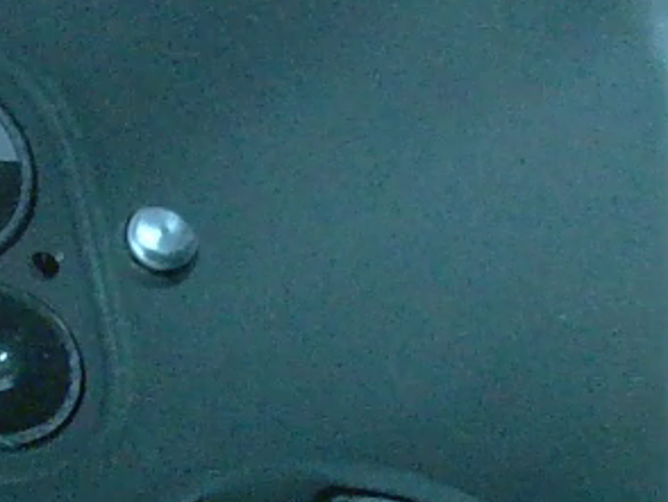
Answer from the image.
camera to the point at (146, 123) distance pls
6.8 cm
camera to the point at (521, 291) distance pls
7.3 cm
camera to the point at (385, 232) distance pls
7.1 cm
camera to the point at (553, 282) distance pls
7.3 cm
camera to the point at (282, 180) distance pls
6.9 cm
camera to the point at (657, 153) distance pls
6.9 cm
